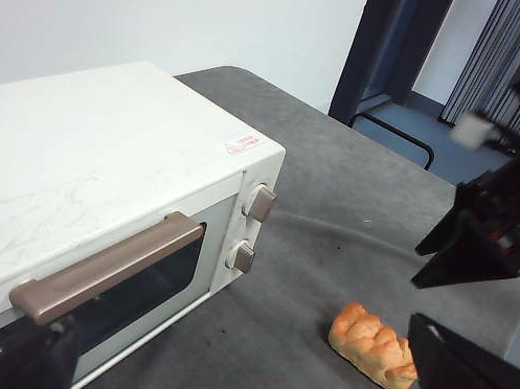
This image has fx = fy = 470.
How much further along its pointing direction must the tool tip go to reach the level of the bread? Roughly is fine. Tell me briefly. The bread: 0.33 meters.
Which direction, left or right, aligns the end effector with the bread? Tell me briefly. The answer is right.
What's the depth to the handle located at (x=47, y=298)? Roughly is fine. Tell me briefly. That's 0.27 meters.
Operator check: the handle left or right of TCP? Tell me briefly. I'd say left.
